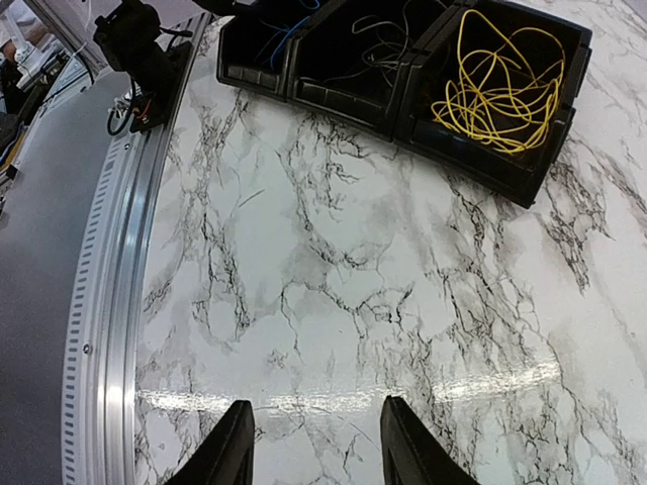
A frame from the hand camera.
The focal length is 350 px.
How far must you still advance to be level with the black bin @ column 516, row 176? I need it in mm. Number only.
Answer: 147
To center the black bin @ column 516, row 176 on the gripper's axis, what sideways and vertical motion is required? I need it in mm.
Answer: 139 to the right; 34 up
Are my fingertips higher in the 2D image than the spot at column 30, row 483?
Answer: yes
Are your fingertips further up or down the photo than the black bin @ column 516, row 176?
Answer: down
